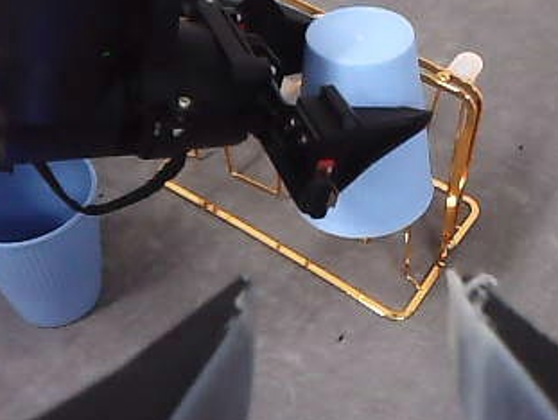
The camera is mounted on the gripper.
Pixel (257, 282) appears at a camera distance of 57.8 cm.
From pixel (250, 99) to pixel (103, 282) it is 26.6 cm.
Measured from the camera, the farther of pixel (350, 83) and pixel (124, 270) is pixel (124, 270).
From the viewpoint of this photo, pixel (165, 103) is 33.6 cm away.
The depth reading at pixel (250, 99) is 35.4 cm.
